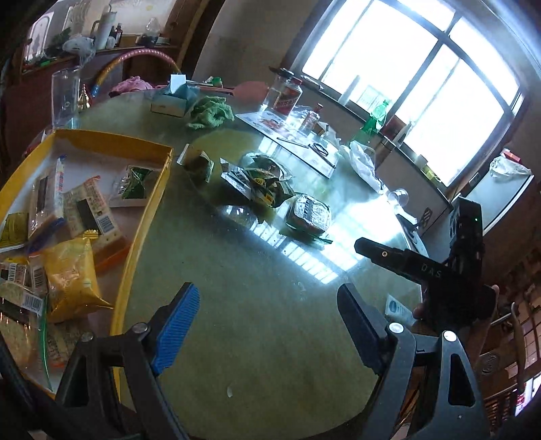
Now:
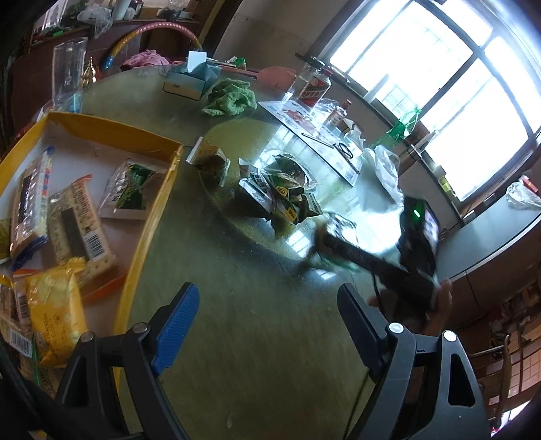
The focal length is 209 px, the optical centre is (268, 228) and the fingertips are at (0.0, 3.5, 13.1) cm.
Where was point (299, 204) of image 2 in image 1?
[275, 190]
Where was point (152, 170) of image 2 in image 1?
[150, 170]
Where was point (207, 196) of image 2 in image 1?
[196, 192]
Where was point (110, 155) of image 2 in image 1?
[112, 162]
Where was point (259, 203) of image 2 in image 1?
[240, 192]
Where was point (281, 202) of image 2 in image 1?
[259, 191]
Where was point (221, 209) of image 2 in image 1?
[209, 200]
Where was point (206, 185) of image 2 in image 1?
[195, 183]
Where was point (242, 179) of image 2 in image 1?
[223, 173]
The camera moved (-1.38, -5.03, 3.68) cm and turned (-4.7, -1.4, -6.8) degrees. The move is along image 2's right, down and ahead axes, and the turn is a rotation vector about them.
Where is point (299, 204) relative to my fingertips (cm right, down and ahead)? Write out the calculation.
Match in image 1: (275, 190)
Lens distortion: small
Without the rotation = (275, 190) rotated by (4.7, 1.4, 6.8) degrees = (286, 173)
Parallax in y = 173 − 204 = -31 px
Pixels from centre = 173 − 228 = -55 px
Depth = (focal length × move down − pixels from centre × move ahead) ÷ parallax = (209 × (-5.03) − (-55) × 3.68) ÷ (-31) = (-1051.27 − (-202.4)) ÷ (-31) = -848.87 ÷ (-31) = 27.4 cm
Right of the camera ≈ 4.2 cm
Down from the camera ≈ -3.3 cm
Offset = (right, down, depth) − fingertips = (4.2, -3.3, 27.4) − (0.0, 3.5, 13.1) = (4.2, -6.8, 14.3) cm
Between the fingers? no
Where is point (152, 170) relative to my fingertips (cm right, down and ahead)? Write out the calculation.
Match in image 1: (150, 170)
Lens distortion: too large to triangulate
Depth ≈ 18.9 cm
Right of the camera ≈ -12.2 cm
Down from the camera ≈ -6.1 cm
Offset = (right, down, depth) − fingertips = (-12.2, -6.1, 18.9) − (0.0, 3.5, 13.1) = (-12.2, -9.6, 5.8) cm
Between the fingers? no
